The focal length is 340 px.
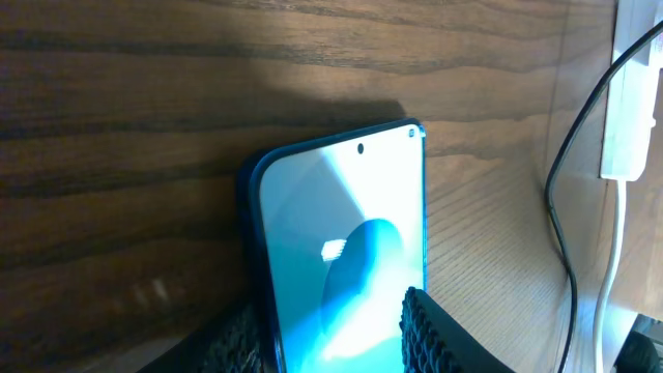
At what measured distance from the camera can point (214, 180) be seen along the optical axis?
83 millimetres

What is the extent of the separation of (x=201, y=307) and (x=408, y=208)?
68 mm

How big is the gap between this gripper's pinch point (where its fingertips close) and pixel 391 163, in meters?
0.046

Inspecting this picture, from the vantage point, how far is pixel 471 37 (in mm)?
146

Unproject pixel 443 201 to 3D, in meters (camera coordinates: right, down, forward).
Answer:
(0.050, 0.006, 0.152)

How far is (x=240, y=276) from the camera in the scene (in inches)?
3.61

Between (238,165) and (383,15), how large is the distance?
0.230 feet

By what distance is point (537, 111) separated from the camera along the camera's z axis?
205 mm

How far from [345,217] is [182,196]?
42 millimetres

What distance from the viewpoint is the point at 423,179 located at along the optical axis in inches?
4.56

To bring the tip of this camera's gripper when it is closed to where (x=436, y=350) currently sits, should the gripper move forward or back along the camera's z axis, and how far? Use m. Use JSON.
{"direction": "back", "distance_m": 0.028}

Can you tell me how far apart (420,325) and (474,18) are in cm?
13.3

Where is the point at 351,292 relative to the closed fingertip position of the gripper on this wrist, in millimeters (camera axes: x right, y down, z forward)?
(6, -3, 4)

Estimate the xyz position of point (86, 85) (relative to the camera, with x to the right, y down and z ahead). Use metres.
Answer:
(-0.048, -0.020, 0.064)

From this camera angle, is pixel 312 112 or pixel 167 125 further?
pixel 312 112

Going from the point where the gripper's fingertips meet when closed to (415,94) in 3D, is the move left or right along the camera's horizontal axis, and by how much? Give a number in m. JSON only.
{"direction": "right", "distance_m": 0.032}

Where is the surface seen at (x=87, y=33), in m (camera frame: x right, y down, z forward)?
(-0.047, -0.029, 0.063)

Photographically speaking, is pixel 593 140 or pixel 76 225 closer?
pixel 76 225

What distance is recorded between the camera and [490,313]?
0.675 ft

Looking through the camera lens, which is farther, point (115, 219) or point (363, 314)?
point (363, 314)

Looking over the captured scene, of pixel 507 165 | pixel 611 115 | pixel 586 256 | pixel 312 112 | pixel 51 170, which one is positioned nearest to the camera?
pixel 51 170

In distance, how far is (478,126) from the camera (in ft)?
0.530

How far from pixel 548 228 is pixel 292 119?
0.240m

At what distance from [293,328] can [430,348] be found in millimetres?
35

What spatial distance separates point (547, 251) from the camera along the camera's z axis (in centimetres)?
25.9

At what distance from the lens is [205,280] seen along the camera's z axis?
0.085 metres

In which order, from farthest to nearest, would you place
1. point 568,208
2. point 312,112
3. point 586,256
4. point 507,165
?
point 586,256 → point 568,208 → point 507,165 → point 312,112
